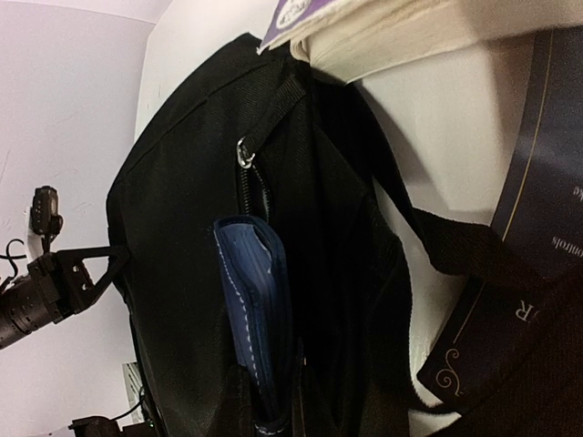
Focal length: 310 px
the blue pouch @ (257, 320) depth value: 8.1 cm.
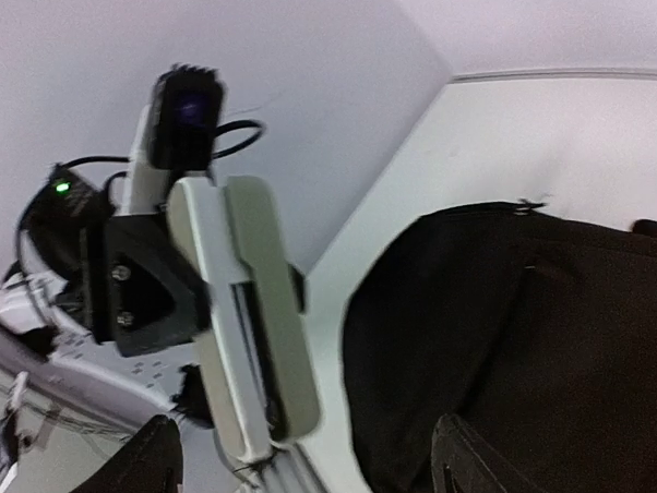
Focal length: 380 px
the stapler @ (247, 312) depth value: 13.6 cm.
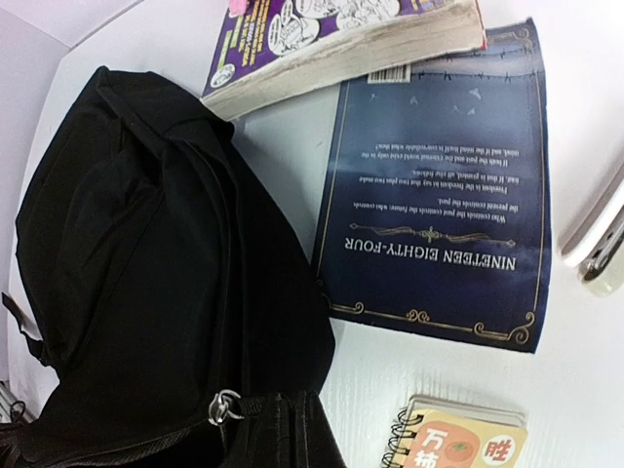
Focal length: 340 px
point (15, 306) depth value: 43.0 cm.
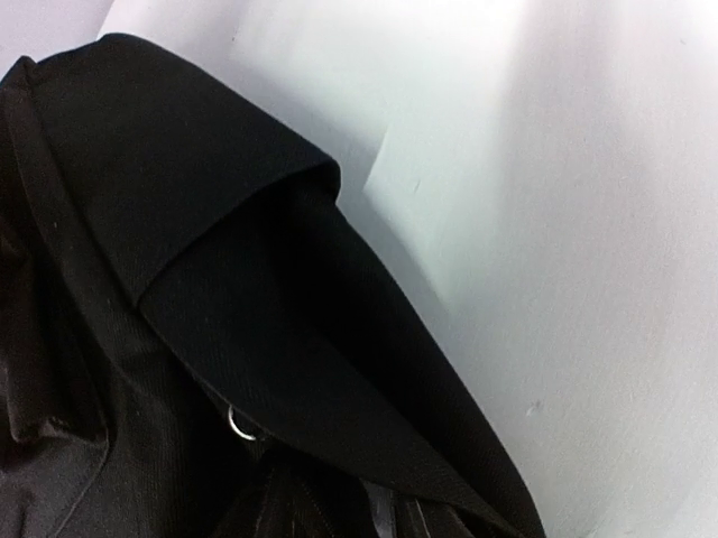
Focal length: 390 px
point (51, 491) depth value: 8.6 cm.
